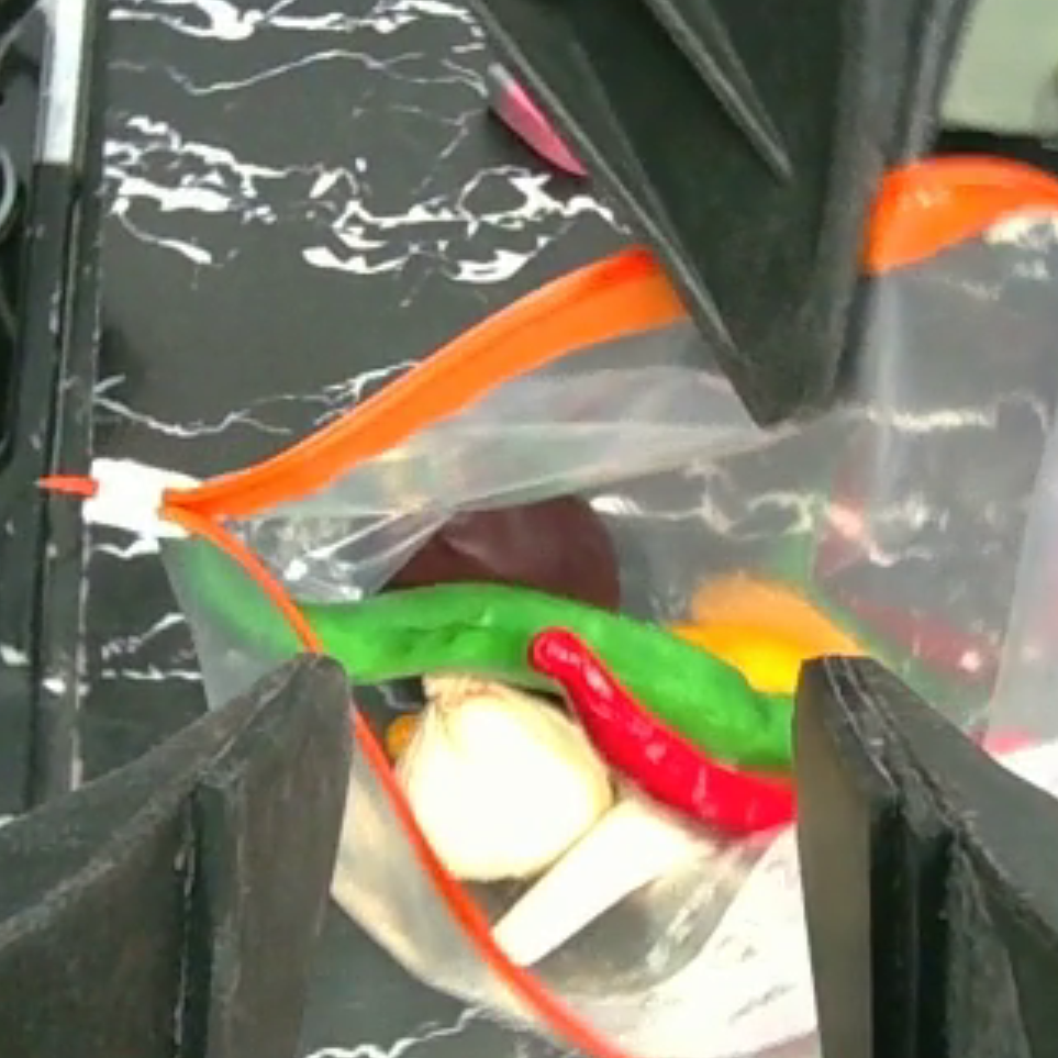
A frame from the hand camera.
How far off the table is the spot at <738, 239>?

Measured up from the table, the spot at <738, 239> is at 10.4 inches.

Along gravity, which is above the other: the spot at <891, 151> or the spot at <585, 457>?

The one that's higher is the spot at <891, 151>.

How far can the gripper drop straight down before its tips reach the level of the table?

The fingertips are 10.9 inches off the table.

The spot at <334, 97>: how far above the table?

Relative to the table, the height of the spot at <334, 97> is 0.0 inches.

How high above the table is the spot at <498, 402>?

Measured up from the table, the spot at <498, 402> is at 9.2 inches.

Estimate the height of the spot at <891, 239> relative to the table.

Measured up from the table, the spot at <891, 239> is at 10.6 inches.

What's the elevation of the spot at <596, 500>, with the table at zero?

The spot at <596, 500> is 8.5 inches above the table.

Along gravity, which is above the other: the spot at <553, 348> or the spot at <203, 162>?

Of the spot at <553, 348> and the spot at <203, 162>, the spot at <553, 348> is higher.

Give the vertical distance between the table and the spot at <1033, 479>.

The spot at <1033, 479> is 9.7 inches above the table.

